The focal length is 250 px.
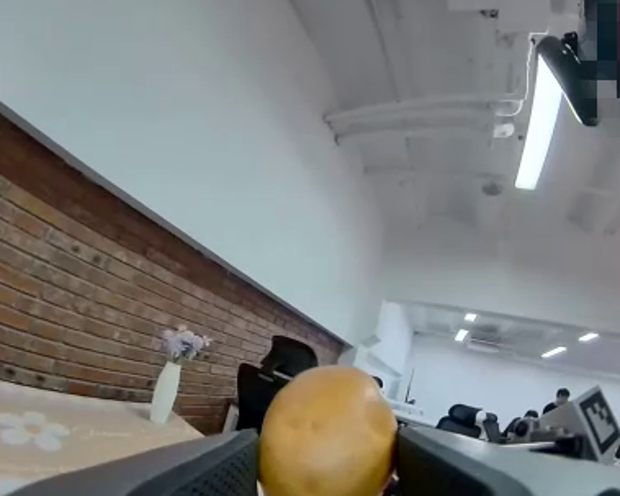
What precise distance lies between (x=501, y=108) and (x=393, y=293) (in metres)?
2.170

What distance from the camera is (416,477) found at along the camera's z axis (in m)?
0.058

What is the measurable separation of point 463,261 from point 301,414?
123.18 inches

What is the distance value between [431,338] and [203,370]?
606.6 cm

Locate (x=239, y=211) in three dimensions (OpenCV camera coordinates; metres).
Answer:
(-0.341, -0.181, 1.220)

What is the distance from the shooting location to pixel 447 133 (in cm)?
162.1

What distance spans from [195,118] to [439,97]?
144.4cm

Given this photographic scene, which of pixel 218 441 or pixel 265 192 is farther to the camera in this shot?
pixel 265 192

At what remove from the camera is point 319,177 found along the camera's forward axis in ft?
6.082

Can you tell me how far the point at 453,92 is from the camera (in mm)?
1644

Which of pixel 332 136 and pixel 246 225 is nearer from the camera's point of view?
pixel 246 225

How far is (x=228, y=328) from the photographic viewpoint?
4.303 ft

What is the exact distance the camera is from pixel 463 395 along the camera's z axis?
4543mm

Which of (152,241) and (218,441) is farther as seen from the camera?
(152,241)

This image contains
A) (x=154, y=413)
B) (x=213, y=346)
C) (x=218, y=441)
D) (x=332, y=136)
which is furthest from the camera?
(x=332, y=136)

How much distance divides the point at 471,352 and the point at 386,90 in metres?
5.957

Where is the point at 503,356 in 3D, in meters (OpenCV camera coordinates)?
(4.679, 2.383, 4.550)

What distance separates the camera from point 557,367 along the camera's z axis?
12.332 ft

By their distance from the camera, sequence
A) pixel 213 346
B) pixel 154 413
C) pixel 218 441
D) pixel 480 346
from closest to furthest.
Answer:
1. pixel 218 441
2. pixel 154 413
3. pixel 213 346
4. pixel 480 346

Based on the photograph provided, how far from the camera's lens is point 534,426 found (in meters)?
0.144

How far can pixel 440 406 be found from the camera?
15.279 ft

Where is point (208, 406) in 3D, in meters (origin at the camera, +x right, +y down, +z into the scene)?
(-0.588, 0.851, 1.139)

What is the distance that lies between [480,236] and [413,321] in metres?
3.700
